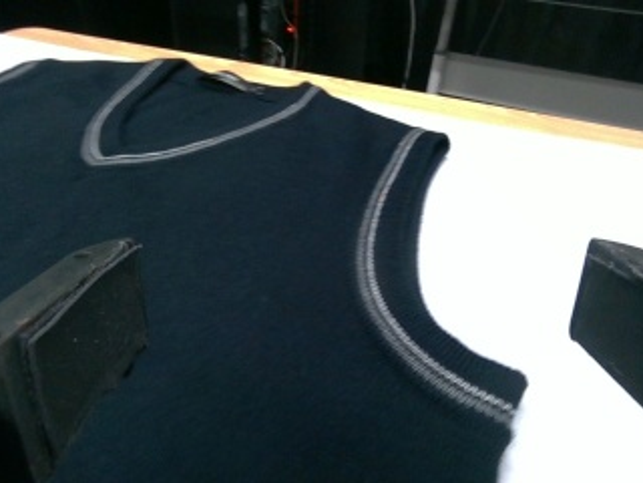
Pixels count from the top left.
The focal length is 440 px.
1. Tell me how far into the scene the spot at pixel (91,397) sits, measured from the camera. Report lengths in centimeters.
7.1
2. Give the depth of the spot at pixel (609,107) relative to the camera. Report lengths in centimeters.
137.9
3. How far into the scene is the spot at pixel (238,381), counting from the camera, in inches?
6.0
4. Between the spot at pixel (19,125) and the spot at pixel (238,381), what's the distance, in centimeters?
26.5
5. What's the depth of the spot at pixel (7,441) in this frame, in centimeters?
5.7
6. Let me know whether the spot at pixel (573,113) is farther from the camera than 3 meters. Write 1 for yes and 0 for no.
0
